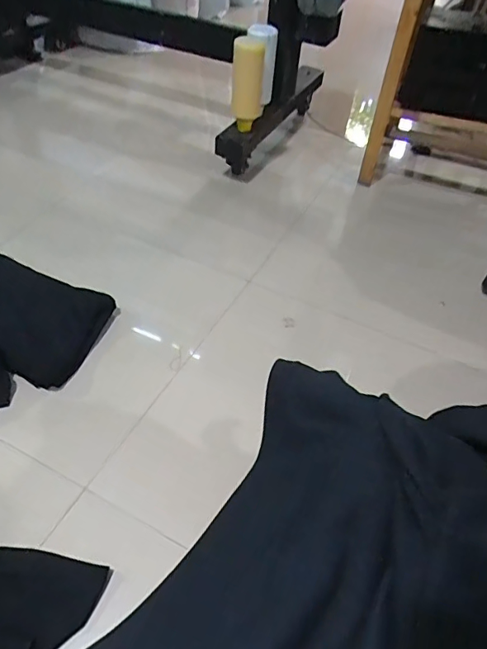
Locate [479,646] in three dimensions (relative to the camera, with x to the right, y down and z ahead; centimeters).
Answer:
(13.6, 18.6, 27.7)

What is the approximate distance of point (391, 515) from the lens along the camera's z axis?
30.4 cm

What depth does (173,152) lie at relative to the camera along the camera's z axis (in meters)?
1.639

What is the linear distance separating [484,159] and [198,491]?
57.10 inches

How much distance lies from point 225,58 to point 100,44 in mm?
832

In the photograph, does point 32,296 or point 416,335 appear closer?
point 32,296

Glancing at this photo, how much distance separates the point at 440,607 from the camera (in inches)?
11.29

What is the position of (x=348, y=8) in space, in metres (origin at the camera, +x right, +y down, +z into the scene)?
(0.321, -0.962, 1.465)

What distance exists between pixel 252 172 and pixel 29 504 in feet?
4.003

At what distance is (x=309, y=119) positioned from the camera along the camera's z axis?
6.347ft

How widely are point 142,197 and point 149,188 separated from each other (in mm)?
37

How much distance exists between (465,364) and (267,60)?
3.306ft

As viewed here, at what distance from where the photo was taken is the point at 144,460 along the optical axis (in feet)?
2.698

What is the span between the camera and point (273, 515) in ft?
1.081

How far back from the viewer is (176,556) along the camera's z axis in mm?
734

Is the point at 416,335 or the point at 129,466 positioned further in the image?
the point at 416,335

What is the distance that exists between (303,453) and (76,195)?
134.0 cm

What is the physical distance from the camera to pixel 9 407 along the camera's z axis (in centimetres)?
89.7

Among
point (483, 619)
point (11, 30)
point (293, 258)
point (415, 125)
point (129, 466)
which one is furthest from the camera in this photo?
point (11, 30)

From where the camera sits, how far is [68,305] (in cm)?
99.6

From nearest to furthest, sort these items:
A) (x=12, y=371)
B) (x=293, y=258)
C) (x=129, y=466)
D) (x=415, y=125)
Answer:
(x=129, y=466), (x=12, y=371), (x=293, y=258), (x=415, y=125)

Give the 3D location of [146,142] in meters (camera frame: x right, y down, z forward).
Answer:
(-0.335, -0.628, 1.659)

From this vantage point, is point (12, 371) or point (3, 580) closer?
point (3, 580)
